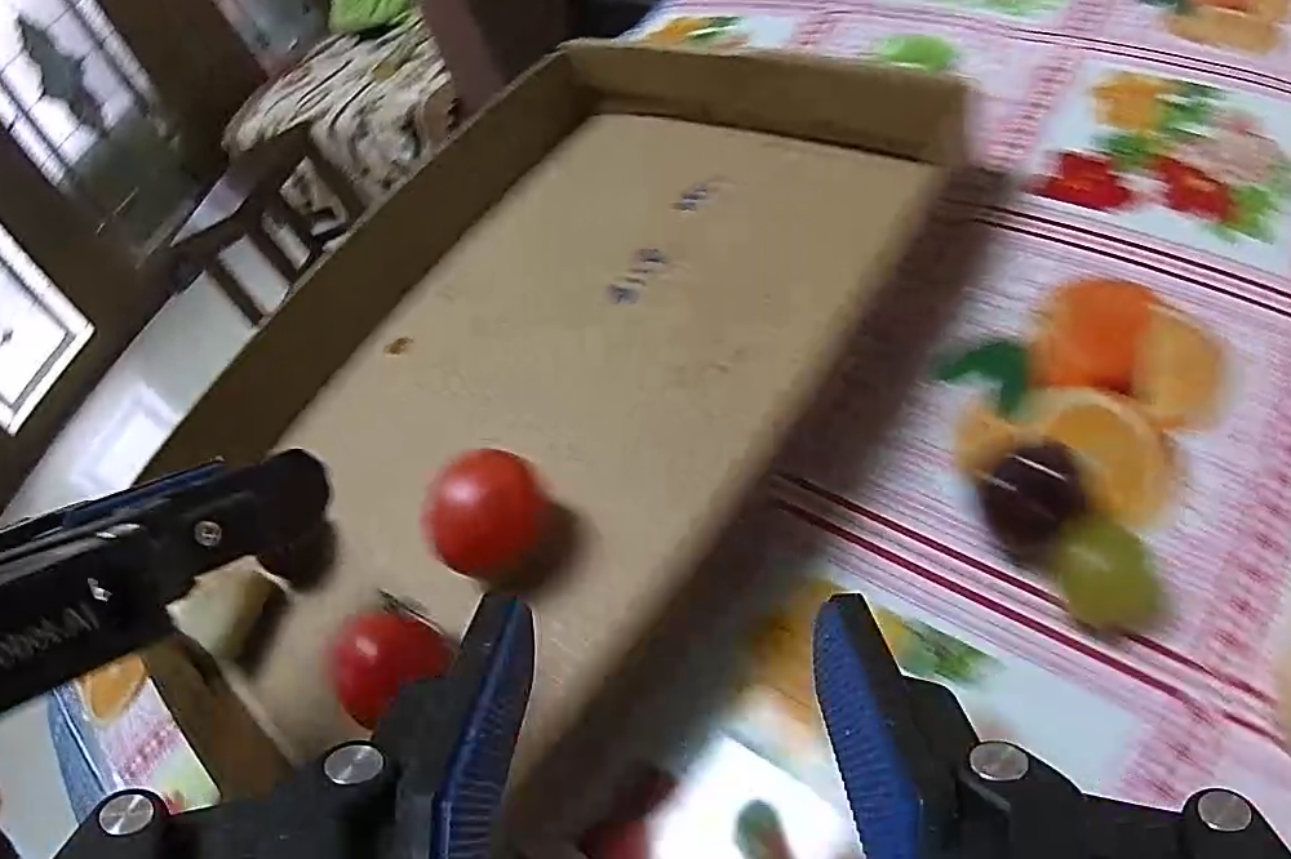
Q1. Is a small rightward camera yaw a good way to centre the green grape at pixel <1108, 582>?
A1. yes

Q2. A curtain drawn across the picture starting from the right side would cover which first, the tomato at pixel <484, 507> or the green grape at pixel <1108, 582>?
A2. the green grape

